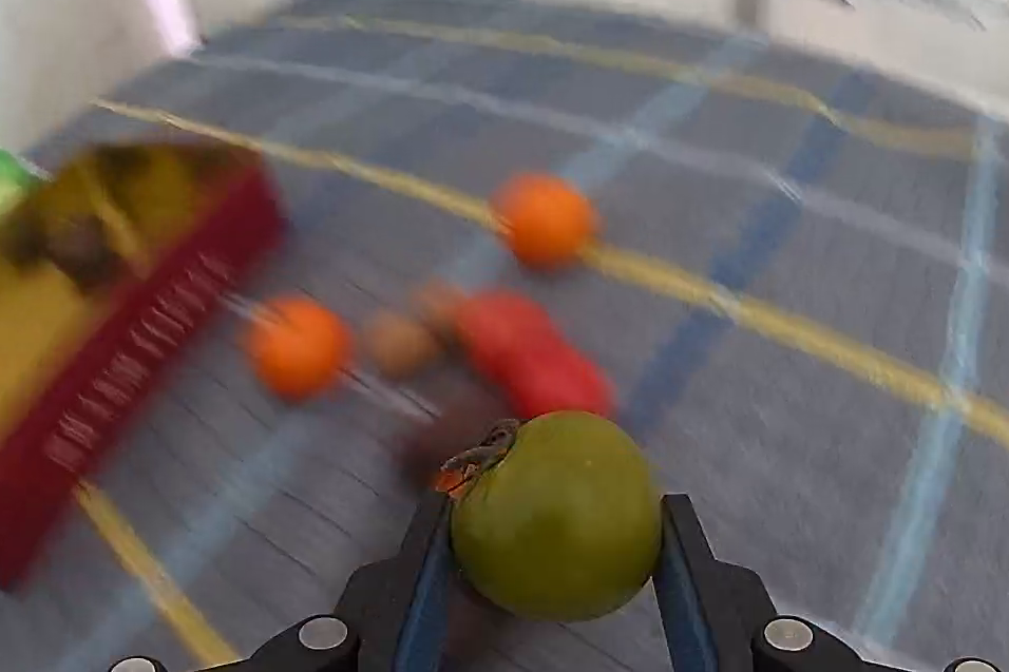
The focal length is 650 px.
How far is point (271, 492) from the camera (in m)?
0.208
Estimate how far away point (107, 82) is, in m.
0.946
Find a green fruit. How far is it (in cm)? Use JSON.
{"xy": [557, 528], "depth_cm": 9.9}
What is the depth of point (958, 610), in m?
0.161
